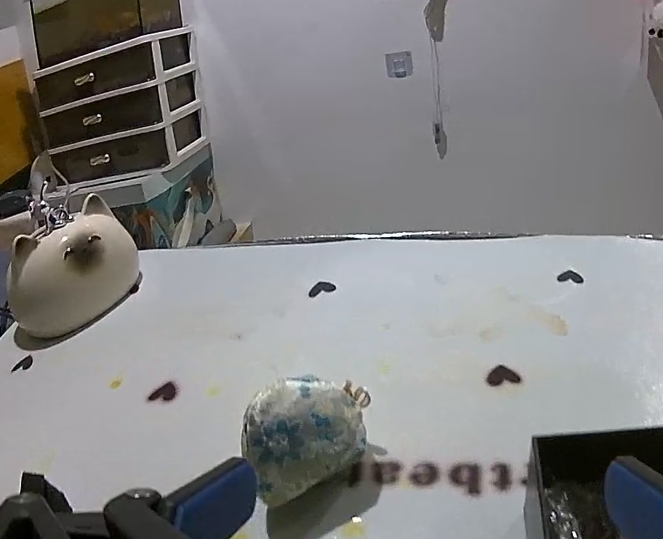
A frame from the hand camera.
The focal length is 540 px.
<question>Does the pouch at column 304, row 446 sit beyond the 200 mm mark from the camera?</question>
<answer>Yes</answer>
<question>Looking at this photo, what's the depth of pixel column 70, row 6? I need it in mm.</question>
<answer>Approximately 1011 mm</answer>
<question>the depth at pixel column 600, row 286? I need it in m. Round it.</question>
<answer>Approximately 0.50 m</answer>
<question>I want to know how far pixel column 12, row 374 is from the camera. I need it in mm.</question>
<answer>Approximately 537 mm</answer>
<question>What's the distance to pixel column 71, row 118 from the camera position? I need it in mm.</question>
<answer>Approximately 1097 mm</answer>
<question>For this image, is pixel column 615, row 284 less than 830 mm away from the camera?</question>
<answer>Yes</answer>
